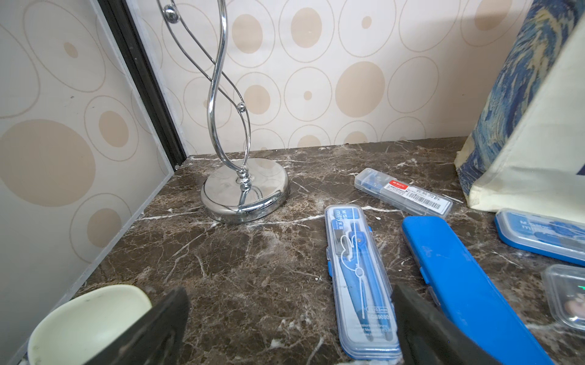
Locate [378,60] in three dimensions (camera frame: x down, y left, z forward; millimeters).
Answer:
(-228, -177, 410)

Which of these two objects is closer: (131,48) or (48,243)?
(48,243)

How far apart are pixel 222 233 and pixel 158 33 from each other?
37.8cm

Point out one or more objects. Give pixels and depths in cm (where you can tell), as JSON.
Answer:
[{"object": "solid blue case", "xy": [458, 285], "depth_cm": 18.5}, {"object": "chrome wire stand", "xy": [243, 190]}]

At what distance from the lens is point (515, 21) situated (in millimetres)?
372

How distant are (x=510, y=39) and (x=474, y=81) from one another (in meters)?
0.07

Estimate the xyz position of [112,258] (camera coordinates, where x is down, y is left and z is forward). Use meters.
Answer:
(0.091, 0.225, 0.259)

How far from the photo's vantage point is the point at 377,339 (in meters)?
0.16

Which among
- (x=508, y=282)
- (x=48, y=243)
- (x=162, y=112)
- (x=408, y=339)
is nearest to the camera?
(x=408, y=339)

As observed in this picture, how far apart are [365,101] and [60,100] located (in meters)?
0.51

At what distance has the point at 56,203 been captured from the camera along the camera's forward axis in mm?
263

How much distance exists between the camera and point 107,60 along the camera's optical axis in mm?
352

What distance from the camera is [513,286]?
7.72 inches

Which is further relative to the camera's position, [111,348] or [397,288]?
[397,288]

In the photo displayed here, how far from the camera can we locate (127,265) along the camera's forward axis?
0.814 ft

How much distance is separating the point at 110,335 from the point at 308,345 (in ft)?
0.53

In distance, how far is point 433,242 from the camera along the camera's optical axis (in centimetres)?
22.1

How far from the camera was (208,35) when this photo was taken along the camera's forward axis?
0.39 meters
